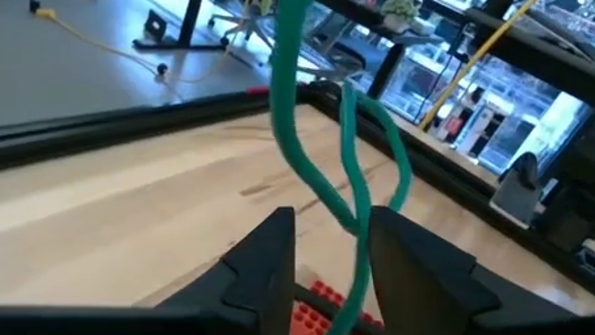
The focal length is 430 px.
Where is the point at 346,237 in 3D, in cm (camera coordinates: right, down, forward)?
(4.4, 6.3, 39.3)

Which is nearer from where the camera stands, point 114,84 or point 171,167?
point 171,167

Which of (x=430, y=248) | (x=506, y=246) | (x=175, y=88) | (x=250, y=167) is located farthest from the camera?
(x=175, y=88)

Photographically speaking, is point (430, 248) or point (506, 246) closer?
point (430, 248)

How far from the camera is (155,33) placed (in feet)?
9.54

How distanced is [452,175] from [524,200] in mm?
101

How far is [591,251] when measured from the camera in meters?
0.53

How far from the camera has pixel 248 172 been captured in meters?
0.42

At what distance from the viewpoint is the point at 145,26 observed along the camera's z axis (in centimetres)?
299.5

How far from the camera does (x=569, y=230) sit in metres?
0.50

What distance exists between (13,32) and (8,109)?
0.84 metres

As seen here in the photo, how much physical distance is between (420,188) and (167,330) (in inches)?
21.10

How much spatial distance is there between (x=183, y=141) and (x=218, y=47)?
2985mm

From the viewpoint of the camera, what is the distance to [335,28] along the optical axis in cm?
302.0

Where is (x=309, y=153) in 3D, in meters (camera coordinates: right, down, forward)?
(0.013, -0.017, 0.502)

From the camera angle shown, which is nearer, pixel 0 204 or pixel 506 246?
pixel 0 204

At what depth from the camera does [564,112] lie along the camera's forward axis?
2.91 meters

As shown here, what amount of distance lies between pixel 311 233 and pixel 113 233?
165 millimetres

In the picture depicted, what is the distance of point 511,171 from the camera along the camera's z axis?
2.178 ft

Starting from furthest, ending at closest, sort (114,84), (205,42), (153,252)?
(205,42) → (114,84) → (153,252)

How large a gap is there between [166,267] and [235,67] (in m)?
2.94

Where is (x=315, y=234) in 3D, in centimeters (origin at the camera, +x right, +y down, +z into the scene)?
(1.6, 5.9, 37.7)

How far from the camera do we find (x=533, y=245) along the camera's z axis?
51.3cm
